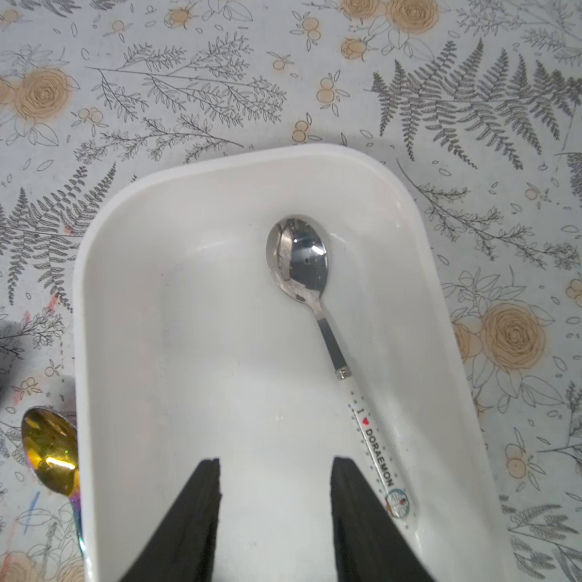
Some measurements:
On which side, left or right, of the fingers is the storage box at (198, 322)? left
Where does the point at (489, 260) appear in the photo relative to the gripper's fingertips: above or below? above
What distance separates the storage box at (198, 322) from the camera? 0.205m
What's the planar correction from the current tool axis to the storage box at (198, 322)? left: 0.050m, down: 0.020m
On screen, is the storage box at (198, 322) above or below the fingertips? above
